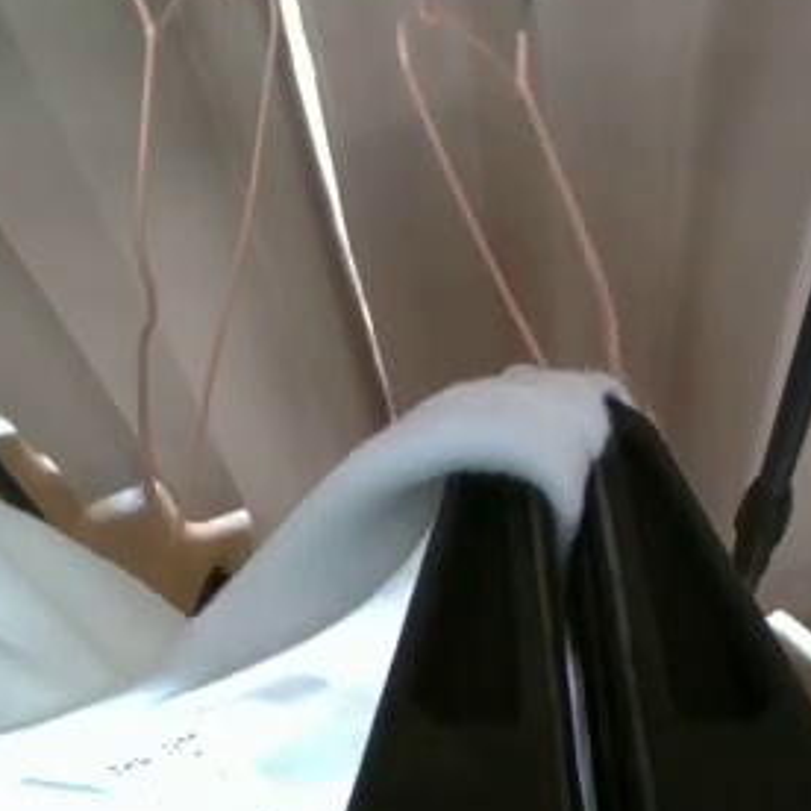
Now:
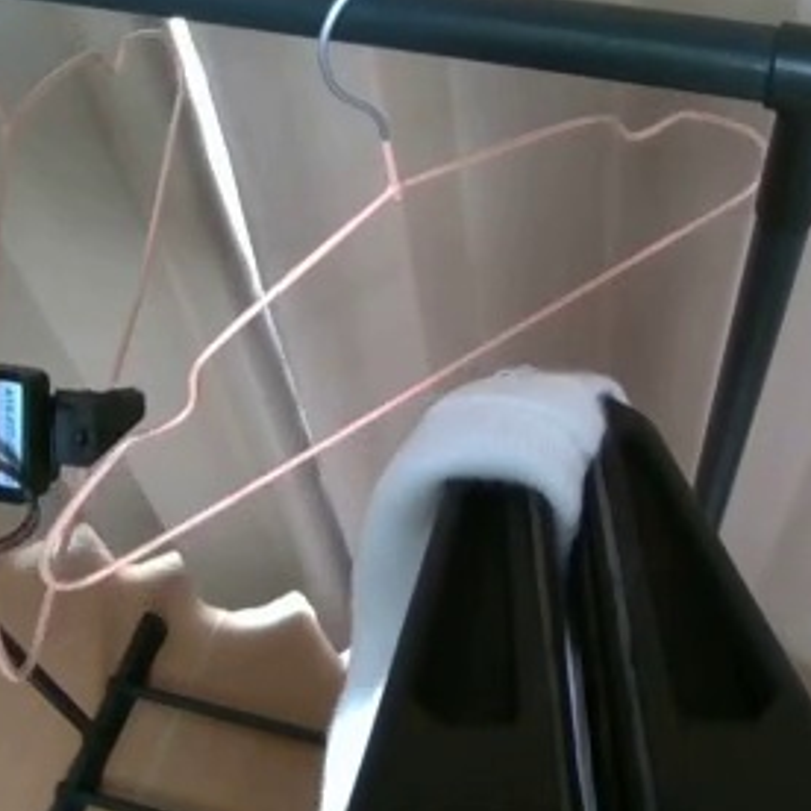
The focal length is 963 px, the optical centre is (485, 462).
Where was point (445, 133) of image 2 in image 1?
[529, 63]
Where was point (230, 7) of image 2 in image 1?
out of view
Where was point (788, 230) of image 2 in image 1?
out of view
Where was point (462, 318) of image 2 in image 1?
[538, 253]
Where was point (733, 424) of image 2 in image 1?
out of view
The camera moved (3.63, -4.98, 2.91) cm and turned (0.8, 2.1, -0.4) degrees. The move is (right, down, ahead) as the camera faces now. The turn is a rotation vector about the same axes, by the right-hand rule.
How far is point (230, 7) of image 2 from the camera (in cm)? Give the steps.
Match in image 1: out of view, so can't triangulate
Estimated depth ≈ 31.9 cm
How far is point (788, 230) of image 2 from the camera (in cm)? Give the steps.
Match in image 1: out of view, so can't triangulate
Estimated depth ≈ 33.3 cm
